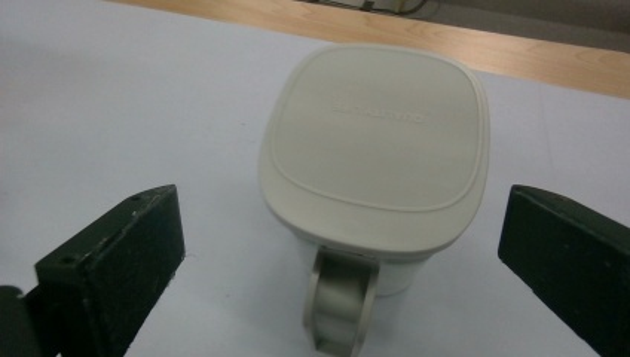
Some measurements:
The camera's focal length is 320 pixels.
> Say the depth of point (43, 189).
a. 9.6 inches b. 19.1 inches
a. 9.6 inches
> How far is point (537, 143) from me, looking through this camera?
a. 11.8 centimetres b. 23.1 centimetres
b. 23.1 centimetres
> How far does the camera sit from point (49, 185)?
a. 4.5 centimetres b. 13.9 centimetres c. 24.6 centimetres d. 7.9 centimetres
c. 24.6 centimetres
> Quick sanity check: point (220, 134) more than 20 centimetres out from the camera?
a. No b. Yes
b. Yes
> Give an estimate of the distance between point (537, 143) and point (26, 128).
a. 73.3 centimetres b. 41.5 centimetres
b. 41.5 centimetres
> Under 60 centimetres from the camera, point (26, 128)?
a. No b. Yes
b. Yes
